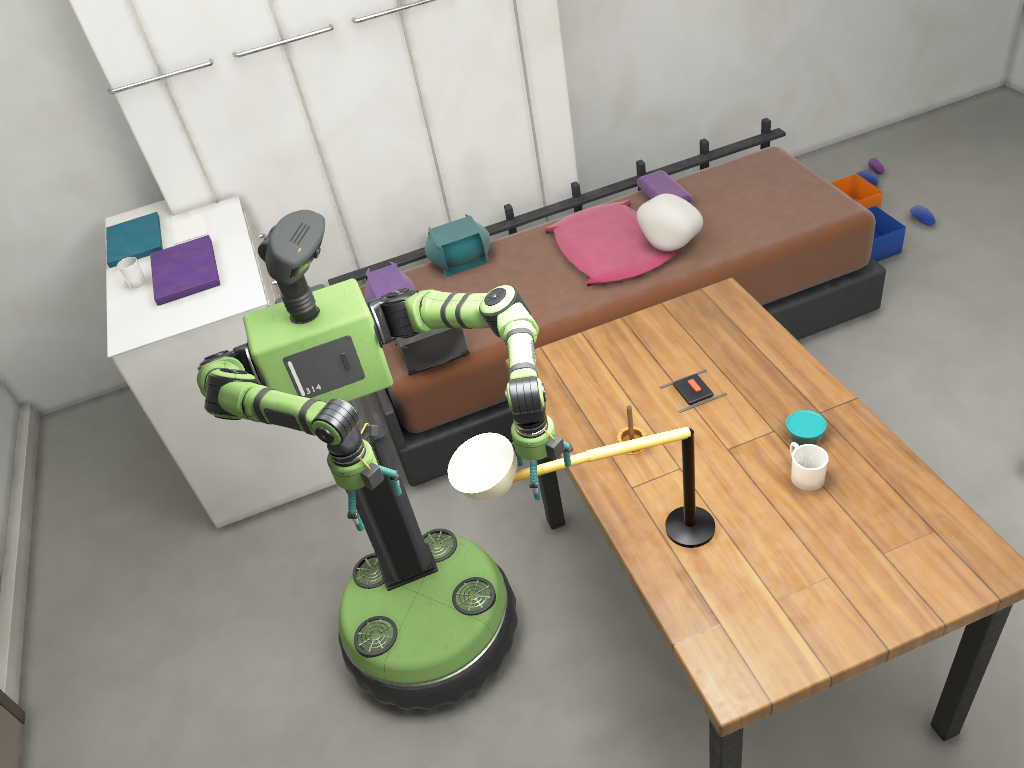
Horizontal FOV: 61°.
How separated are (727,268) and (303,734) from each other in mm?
2228

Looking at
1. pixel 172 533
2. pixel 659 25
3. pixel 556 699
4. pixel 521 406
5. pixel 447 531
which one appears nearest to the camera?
pixel 521 406

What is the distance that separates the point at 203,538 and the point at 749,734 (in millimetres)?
2127

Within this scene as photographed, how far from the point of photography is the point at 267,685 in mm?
2895

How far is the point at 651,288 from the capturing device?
3.321 m

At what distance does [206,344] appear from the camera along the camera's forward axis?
114.84 inches

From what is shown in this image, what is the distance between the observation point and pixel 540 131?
377.4 centimetres

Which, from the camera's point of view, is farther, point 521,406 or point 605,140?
point 605,140

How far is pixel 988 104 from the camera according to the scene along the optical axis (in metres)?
4.868

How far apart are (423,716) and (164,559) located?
1289 mm

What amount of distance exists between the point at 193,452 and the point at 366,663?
41.75 inches

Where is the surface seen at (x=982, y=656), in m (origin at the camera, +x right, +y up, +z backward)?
(1.150, -0.666, -2.137)

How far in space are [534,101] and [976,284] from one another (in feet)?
6.788

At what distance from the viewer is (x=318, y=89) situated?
3337 millimetres

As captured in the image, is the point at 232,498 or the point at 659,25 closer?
the point at 232,498

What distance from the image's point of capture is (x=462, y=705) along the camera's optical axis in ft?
8.979

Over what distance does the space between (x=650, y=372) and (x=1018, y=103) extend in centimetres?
361.8

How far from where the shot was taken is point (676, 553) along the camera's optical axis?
209.7 cm

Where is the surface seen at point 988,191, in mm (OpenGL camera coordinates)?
(2330, 941, -4277)

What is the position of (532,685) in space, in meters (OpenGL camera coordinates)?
(0.064, -0.948, -2.750)

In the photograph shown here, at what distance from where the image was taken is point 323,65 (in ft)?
10.794

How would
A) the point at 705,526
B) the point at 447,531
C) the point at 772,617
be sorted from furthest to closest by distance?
the point at 447,531 > the point at 705,526 > the point at 772,617

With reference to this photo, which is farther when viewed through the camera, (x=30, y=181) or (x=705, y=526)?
(x=30, y=181)
